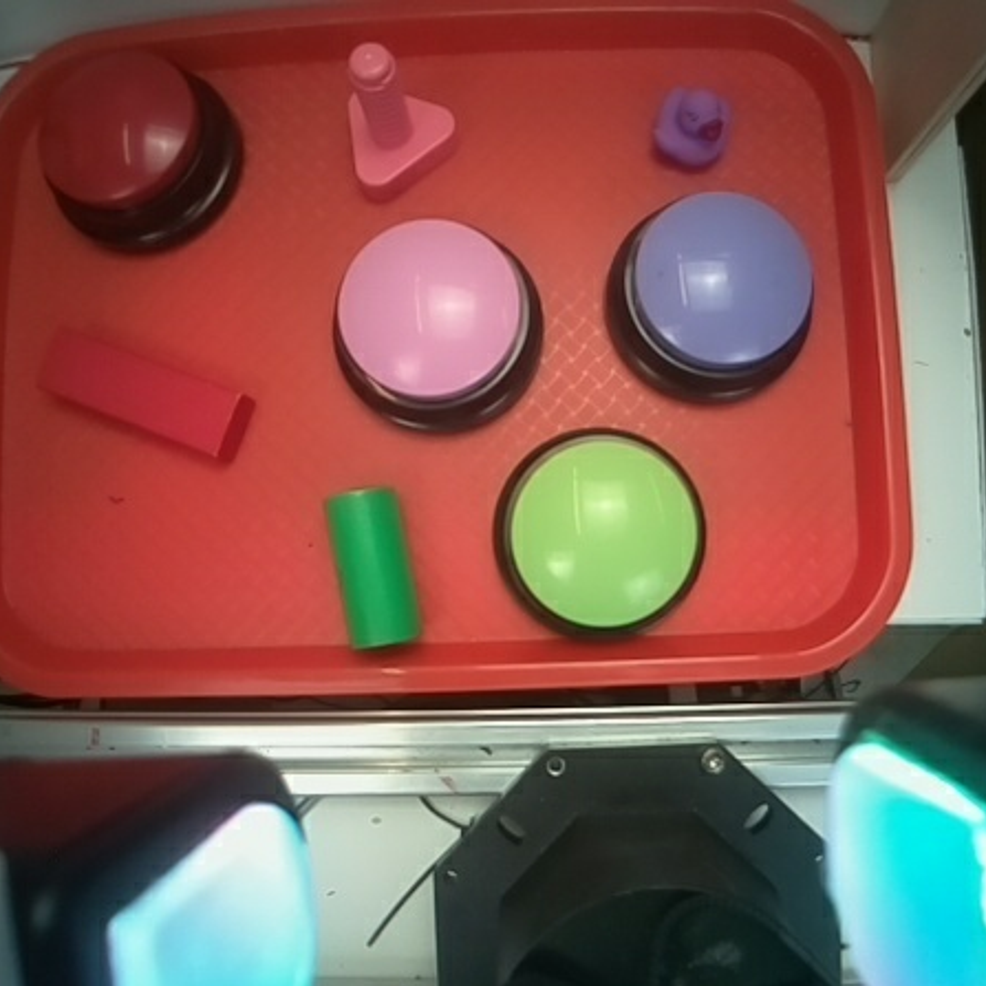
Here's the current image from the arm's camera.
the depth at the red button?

Roughly 28.0 cm.

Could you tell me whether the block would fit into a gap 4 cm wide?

Yes.

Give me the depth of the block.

Roughly 29.3 cm.

